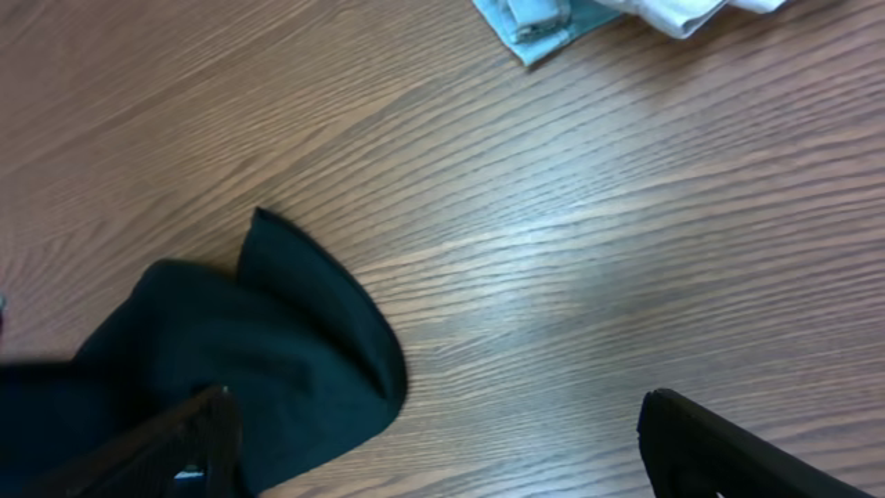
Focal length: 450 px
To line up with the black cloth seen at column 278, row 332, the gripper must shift left.
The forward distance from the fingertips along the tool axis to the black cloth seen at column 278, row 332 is 0.23 meters.
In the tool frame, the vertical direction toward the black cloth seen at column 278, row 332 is down.
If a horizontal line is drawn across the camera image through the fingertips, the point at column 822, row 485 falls below it.
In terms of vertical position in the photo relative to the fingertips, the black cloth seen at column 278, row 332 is further up.
